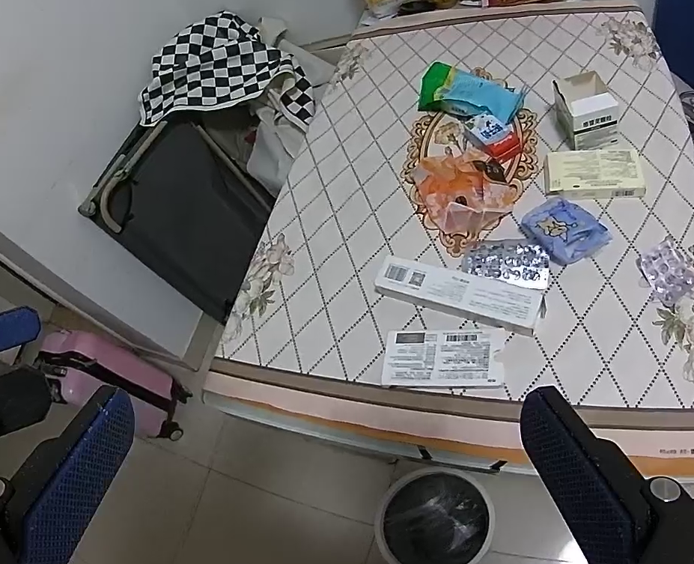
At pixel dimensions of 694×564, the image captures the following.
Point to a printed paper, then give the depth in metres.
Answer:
[444, 359], 0.547 metres

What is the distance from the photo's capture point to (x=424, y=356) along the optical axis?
0.56m

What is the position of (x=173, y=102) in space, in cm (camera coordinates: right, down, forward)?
(-51.5, -53.3, 123.5)

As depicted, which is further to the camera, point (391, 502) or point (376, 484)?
point (376, 484)

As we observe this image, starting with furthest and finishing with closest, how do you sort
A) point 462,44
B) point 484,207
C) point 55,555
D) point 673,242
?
point 462,44
point 484,207
point 673,242
point 55,555

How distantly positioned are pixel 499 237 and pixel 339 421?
31.9 centimetres

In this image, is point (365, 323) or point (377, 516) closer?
point (365, 323)

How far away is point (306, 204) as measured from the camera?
775 millimetres

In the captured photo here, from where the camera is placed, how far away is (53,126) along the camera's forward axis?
3.436ft

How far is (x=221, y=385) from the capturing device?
64.6cm

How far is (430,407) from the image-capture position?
52.2 centimetres

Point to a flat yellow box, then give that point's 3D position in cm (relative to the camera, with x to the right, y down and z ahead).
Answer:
(594, 174), at (35.6, -14.9, 58.4)

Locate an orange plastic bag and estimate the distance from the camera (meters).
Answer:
[455,189], 0.668 meters

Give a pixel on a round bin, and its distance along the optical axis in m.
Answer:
(436,520), 0.911 m

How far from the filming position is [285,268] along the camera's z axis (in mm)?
718

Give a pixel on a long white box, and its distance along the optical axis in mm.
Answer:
(459, 290), 583 mm

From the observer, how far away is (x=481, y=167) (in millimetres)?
671

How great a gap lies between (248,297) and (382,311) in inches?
8.90

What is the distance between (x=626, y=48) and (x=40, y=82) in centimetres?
141.6

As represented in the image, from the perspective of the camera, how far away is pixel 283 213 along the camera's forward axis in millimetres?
784

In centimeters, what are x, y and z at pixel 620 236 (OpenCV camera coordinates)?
(35.8, -5.5, 52.8)

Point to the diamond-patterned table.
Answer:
(332,227)

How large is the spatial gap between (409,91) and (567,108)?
0.34m
